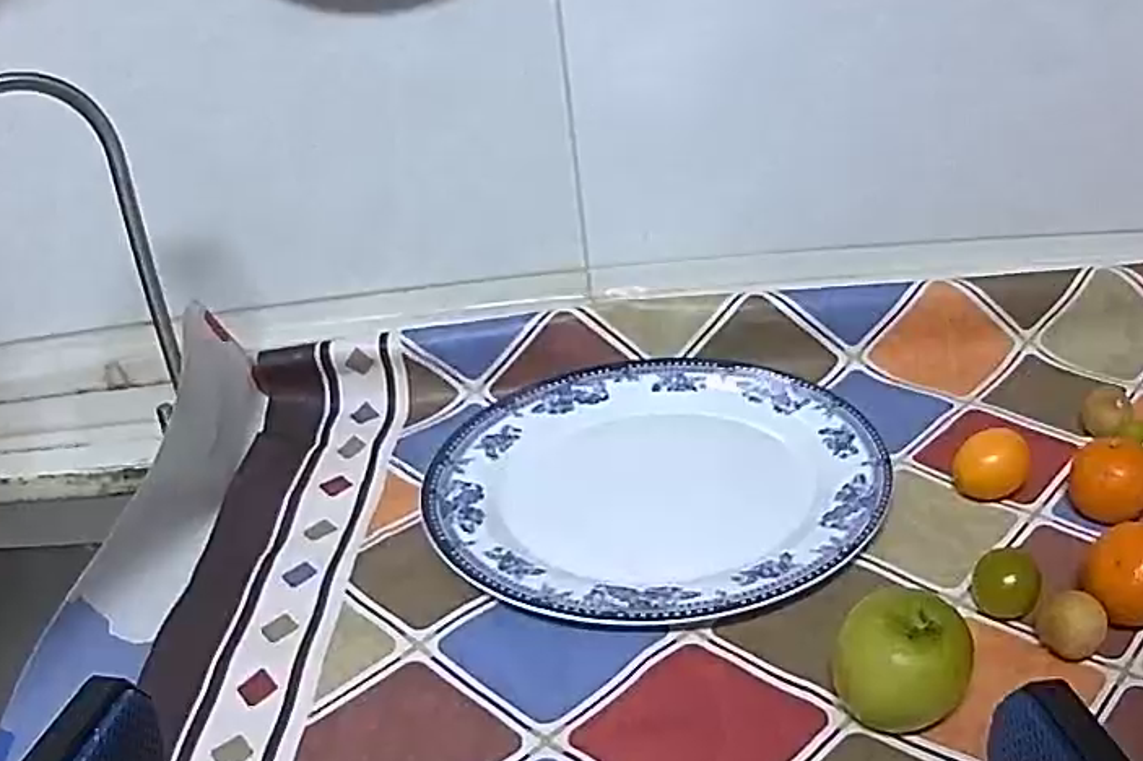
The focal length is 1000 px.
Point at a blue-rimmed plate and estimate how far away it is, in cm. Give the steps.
Pixel: (636, 490)
Endpoints: (423, 492), (890, 492)
Span in pixels = 890 - 423 = 467 px
True span ≈ 21.7 cm
Depth = focal length * true span / span in pixels = 1000 * 21.7 / 467 = 46.5 cm
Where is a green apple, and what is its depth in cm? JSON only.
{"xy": [908, 651], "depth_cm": 30.5}
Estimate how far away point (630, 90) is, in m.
0.53
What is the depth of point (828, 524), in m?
0.42
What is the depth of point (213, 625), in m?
0.42
